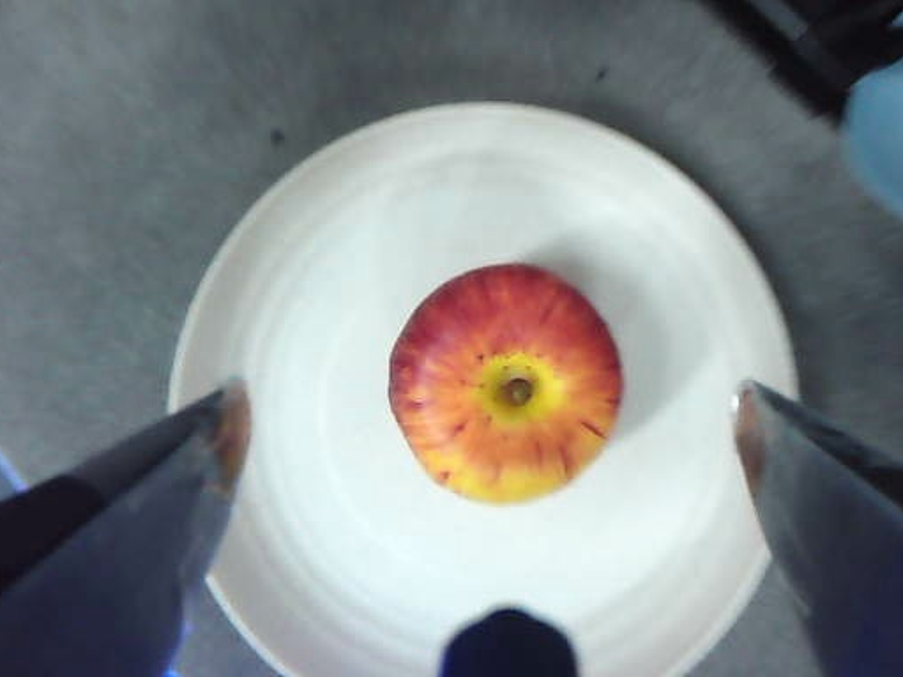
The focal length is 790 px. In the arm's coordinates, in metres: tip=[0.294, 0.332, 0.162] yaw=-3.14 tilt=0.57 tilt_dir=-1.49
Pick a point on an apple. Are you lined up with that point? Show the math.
Apple: pixel (504, 382)
Where the gripper would land: (507, 405)
Error right in the picture ≈ 0.000 m
Error up in the picture ≈ 0.006 m
Picture right, in the arm's axes = (cos(yaw), sin(yaw)) = (cos(-3.14), sin(-3.14)) = (-1.000, -0.002)
Picture up, in the arm's axes = (-sin(yaw), cos(yaw)) = (0.002, -1.000)
Move = error right × picture right + error up × picture up = 0.000 × (-1.000, -0.002) + 0.006 × (0.002, -1.000) = (0.000, -0.006) m
Goal = tip + move = (0.294, 0.332) + (0.000, -0.006) = (0.294, 0.326) m
Distance to move = √(0.000² + (-0.006)²) = 0.006 m
Lined up (within 0.02 m)? 0.006 < 0.02, so yes
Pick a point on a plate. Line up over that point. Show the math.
Plate: pixel (326, 280)
Where the gripper would land: (507, 405)
Error right in the picture ≈ -0.064 m
Error up in the picture ≈ 0.042 m
Picture right, in the arm's axes = (cos(yaw), sin(yaw)) = (cos(-3.14), sin(-3.14)) = (-1.000, -0.002)
Picture up, in the arm's axes = (-sin(yaw), cos(yaw)) = (0.002, -1.000)
Move = error right × picture right + error up × picture up = -0.064 × (-1.000, -0.002) + 0.042 × (0.002, -1.000) = (0.064, -0.042) m
Goal = tip + move = (0.294, 0.332) + (0.064, -0.042) = (0.358, 0.290) m
Distance to move = √(0.064² + (-0.042)²) = 0.077 m
Lined up before moving (within 0.02 m)? 0.077 ≥ 0.02, so no
